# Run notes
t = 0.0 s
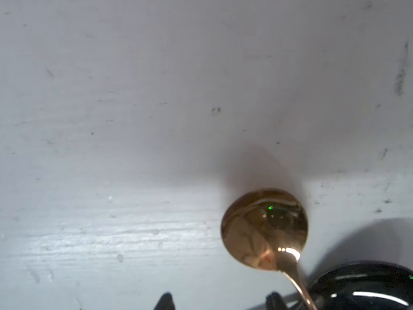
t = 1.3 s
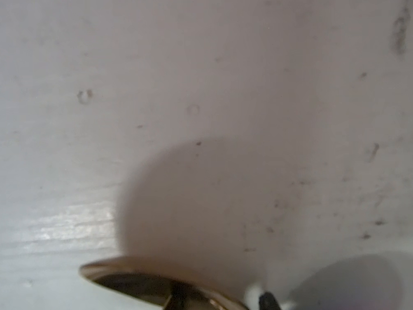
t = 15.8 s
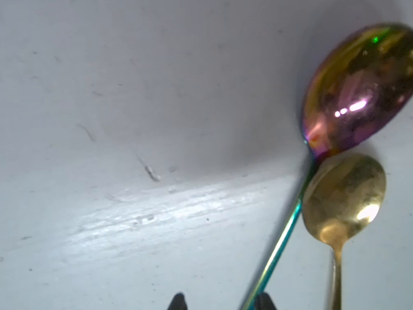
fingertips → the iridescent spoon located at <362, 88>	0.089 metres
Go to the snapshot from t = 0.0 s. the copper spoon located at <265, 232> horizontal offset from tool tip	right 0.022 metres
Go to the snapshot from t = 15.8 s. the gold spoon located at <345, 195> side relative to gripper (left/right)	right
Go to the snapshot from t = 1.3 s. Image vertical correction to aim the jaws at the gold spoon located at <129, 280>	up
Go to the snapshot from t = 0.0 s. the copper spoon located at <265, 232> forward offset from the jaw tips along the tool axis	0.033 metres
